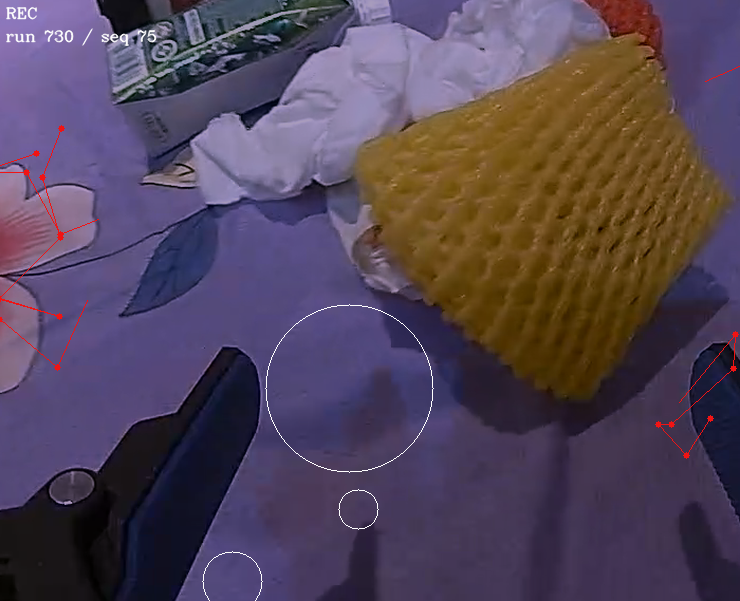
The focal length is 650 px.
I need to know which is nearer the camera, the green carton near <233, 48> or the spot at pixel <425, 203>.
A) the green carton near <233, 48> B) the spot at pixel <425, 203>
B
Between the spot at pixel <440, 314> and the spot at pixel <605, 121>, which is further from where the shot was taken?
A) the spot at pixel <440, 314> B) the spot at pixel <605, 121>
A
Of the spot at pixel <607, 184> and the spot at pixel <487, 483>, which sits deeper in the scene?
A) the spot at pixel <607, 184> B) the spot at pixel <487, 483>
B
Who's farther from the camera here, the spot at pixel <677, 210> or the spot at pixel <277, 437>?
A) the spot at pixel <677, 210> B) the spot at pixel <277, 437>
B
